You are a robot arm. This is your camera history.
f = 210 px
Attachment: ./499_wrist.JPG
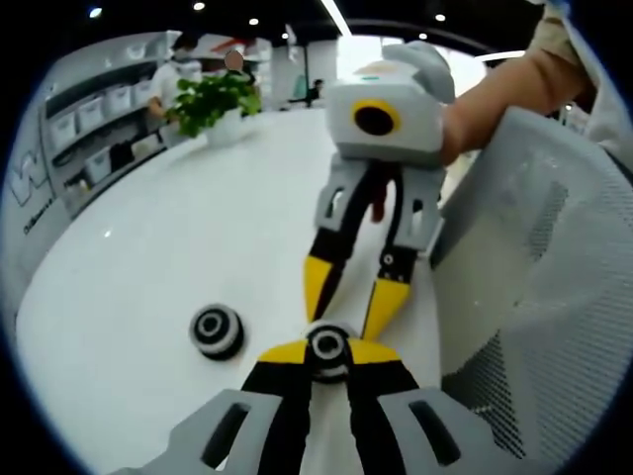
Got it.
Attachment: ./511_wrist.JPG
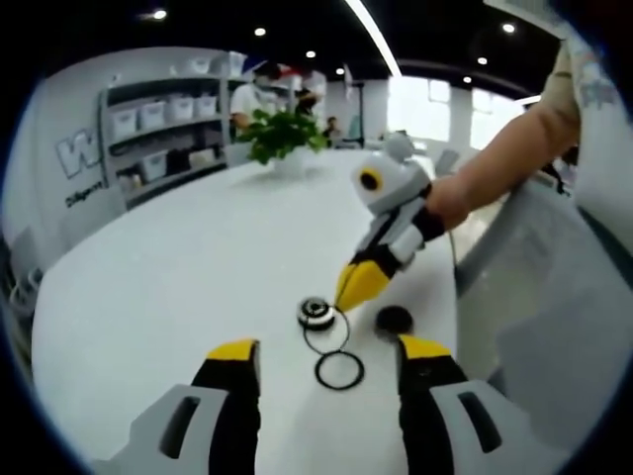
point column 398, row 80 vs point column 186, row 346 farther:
Point column 398, row 80
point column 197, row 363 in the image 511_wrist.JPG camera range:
0.17 m
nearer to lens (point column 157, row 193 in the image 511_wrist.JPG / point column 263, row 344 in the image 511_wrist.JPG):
Point column 263, row 344 in the image 511_wrist.JPG
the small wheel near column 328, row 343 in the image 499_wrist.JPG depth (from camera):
0.13 m
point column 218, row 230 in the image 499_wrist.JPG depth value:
0.25 m
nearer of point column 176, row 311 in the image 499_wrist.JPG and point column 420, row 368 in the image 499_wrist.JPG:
Point column 420, row 368 in the image 499_wrist.JPG
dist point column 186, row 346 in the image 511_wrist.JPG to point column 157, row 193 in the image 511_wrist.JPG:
2.46 m
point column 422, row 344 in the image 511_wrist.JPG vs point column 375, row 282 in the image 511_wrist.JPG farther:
Point column 375, row 282 in the image 511_wrist.JPG
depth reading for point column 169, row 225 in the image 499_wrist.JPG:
0.27 m
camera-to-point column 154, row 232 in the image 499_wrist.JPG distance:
0.26 m
